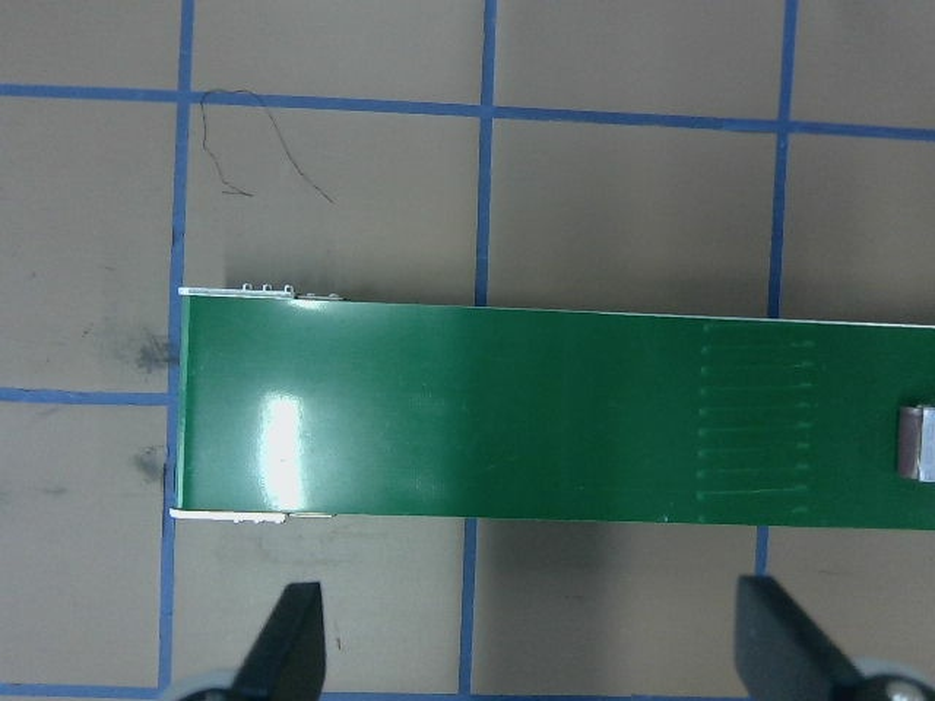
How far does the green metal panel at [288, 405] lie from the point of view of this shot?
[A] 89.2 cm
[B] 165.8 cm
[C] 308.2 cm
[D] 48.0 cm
D
